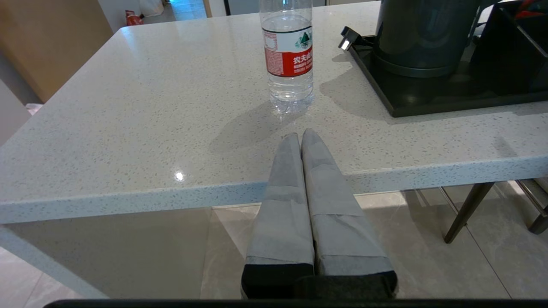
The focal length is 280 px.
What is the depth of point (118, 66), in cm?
54.7
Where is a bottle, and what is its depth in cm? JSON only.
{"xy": [286, 14], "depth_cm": 29.7}
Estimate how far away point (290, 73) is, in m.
0.339
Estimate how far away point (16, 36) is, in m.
1.287
